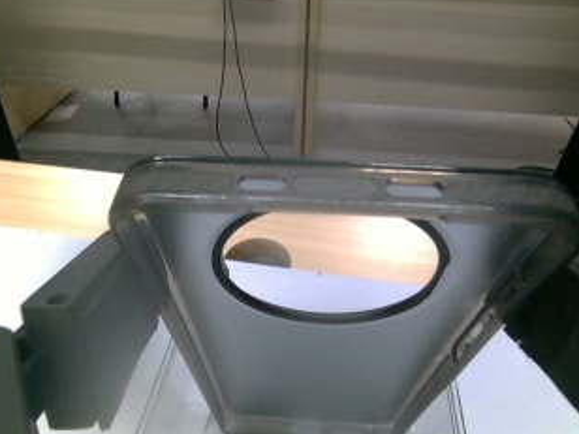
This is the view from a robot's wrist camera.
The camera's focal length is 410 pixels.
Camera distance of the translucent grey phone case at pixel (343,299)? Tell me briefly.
Around 25.0 cm.
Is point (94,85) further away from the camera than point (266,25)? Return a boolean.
true
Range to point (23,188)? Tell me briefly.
About 36.5 cm from the camera.
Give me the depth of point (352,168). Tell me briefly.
Depth: 6.4 cm.
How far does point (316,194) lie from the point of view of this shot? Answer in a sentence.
I'd say 6.3 cm.
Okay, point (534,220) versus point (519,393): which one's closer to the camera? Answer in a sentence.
Pretty sure it's point (534,220).
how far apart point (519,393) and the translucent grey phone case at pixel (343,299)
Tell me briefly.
~10.3 cm
